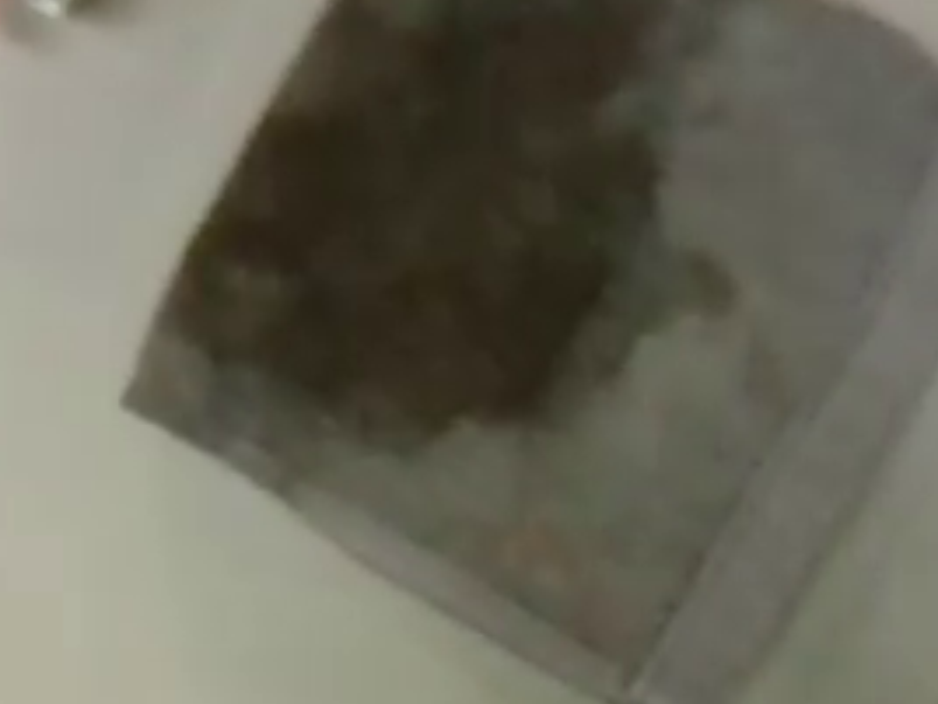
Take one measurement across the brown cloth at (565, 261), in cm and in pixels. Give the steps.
True size ≈ 15.8 cm
Edges: (276, 98), (886, 442)
Size in the image = sqrt((886 - 276)^2 + (442 - 98)^2) = 700 px
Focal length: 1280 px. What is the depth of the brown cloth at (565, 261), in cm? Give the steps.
Depth = focal length * true size / size in the image = 1280 * 15.8 / 700 = 28.9 cm
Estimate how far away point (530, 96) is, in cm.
27.8
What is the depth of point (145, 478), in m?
0.32
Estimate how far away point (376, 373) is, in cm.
29.1
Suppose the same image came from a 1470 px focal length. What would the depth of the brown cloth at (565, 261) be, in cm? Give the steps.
Depth = focal length * true size / size in the image = 1470 * 15.8 / 700 = 33.2 cm
